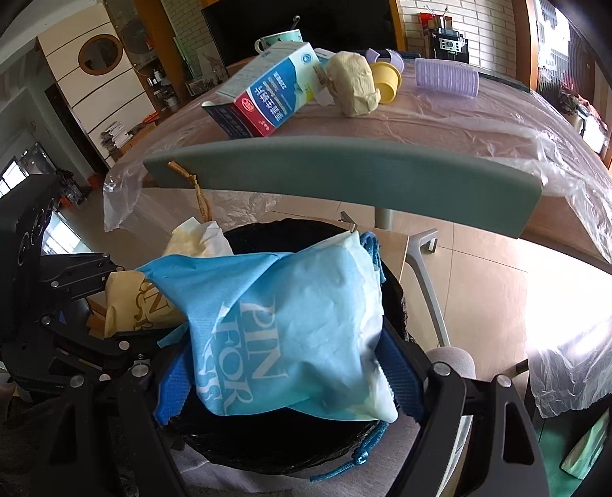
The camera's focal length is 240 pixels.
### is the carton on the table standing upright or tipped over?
tipped over

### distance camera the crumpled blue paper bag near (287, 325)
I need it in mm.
The distance from the camera to the crumpled blue paper bag near (287, 325) is 85 mm.

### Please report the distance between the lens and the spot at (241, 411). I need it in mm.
The image puts the spot at (241, 411) at a depth of 81 mm.

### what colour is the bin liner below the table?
black

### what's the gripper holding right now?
it's holding a crumpled light blue bag with white lettering on it.

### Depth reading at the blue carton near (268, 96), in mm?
Looking through the camera, the blue carton near (268, 96) is about 151 mm away.

